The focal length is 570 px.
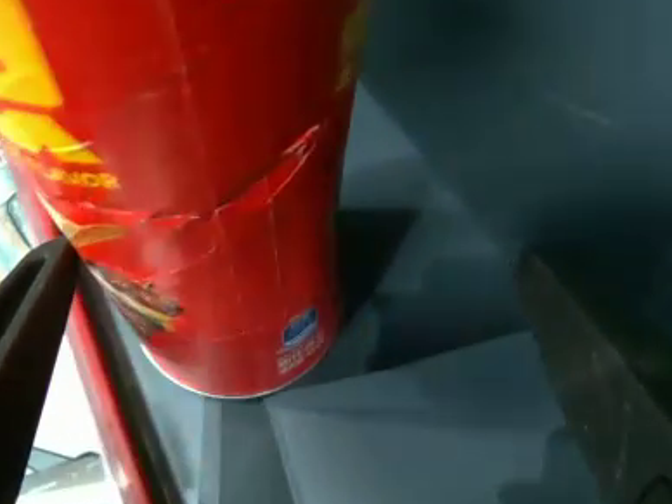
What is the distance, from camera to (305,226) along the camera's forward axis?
0.365ft

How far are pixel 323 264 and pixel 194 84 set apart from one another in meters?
0.067

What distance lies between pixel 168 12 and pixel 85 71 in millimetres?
13

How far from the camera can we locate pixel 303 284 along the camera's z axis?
0.422 feet

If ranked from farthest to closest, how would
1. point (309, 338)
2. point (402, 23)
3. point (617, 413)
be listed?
point (402, 23) → point (309, 338) → point (617, 413)

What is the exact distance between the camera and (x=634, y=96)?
0.234m

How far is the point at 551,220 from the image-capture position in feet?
0.683

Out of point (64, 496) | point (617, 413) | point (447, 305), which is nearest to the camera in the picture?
point (617, 413)

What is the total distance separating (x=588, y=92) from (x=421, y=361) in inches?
5.13

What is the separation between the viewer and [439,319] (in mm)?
190

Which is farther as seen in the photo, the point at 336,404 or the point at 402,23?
the point at 402,23

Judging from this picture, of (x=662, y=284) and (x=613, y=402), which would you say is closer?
(x=613, y=402)

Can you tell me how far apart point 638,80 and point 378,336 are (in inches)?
5.81

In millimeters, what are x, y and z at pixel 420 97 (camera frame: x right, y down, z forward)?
(33, -63, 239)

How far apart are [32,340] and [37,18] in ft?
0.181

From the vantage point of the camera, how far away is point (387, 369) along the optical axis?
7.15 inches

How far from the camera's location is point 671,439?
8.2 centimetres

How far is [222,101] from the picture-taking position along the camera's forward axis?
2.93 inches

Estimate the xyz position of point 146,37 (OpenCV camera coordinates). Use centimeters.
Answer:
(-2.2, -2.5, 6.4)

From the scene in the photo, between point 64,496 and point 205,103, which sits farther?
point 64,496

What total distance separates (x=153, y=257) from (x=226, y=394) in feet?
0.253

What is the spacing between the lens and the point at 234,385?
0.518 feet

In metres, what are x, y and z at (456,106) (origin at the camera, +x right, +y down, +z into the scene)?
(0.047, -0.058, 0.235)
